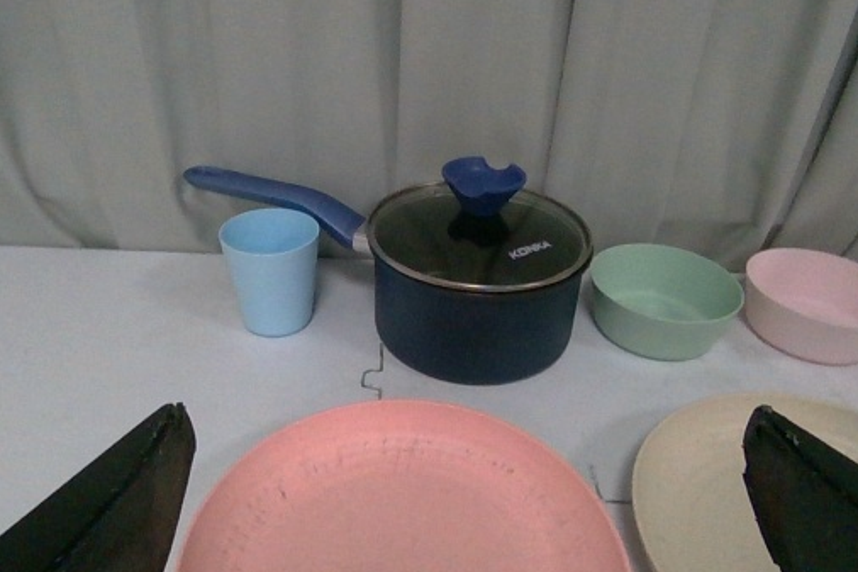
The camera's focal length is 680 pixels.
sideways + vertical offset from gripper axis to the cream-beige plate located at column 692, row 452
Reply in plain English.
18.4 cm to the right and 25.0 cm down to line up with the cream-beige plate located at column 692, row 452.

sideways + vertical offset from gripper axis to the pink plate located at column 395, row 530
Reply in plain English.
0.7 cm to the left and 25.6 cm down to line up with the pink plate located at column 395, row 530.

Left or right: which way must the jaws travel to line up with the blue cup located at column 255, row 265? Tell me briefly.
Left!

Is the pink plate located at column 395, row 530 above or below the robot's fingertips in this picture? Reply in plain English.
In the picture, the pink plate located at column 395, row 530 is below the robot's fingertips.

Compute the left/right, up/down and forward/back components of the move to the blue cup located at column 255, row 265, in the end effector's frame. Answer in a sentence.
In the end effector's frame, the offset from the fingertips to the blue cup located at column 255, row 265 is 11.0 cm to the left, 18.0 cm down and 35.9 cm forward.

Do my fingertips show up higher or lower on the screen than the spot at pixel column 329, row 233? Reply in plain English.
In the image, the fingertips appear lower than the spot at pixel column 329, row 233.

